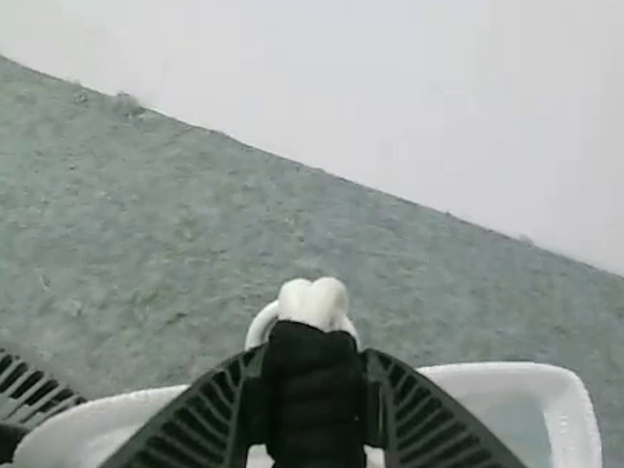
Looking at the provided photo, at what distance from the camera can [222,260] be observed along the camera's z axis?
1.649 ft

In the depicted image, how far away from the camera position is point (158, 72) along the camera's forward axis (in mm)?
678

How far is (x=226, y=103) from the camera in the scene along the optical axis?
25.98 inches

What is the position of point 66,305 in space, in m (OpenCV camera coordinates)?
(-0.164, 0.048, 0.445)

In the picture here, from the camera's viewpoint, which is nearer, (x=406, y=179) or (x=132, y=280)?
(x=132, y=280)

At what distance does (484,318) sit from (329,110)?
25.4cm

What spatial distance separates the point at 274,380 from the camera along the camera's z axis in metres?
0.12

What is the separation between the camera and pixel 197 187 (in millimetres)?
585

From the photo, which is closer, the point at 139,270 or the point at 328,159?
the point at 139,270

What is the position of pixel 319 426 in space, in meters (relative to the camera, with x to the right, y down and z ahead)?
(0.001, 0.035, 0.116)

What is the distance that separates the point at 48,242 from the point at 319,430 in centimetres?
43.2

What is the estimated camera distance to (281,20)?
58.8cm

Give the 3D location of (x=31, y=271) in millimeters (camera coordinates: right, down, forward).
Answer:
(-197, 27, 469)

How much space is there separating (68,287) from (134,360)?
0.09 meters

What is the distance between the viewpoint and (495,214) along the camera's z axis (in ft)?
1.94

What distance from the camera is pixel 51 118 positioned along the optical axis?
663 mm

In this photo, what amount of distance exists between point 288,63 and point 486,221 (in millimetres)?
242

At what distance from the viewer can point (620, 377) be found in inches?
17.85

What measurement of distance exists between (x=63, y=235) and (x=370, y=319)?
0.800 feet

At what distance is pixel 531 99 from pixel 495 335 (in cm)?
20.5
